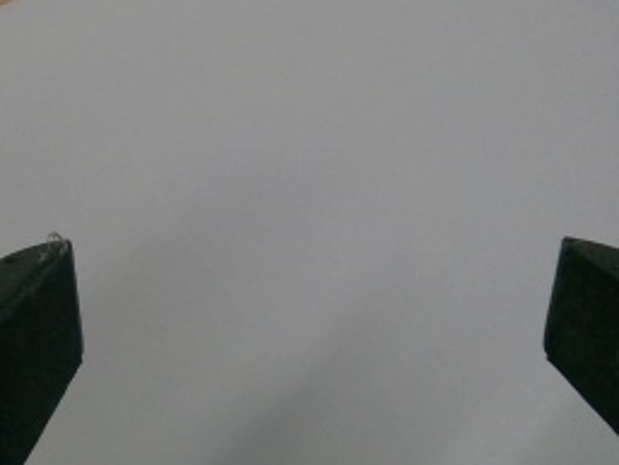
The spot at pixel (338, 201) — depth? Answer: About 210mm
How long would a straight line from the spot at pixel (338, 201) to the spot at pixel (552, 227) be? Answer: About 78mm
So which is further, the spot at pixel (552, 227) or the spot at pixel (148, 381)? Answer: The spot at pixel (552, 227)
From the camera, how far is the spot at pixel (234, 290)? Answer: About 184mm
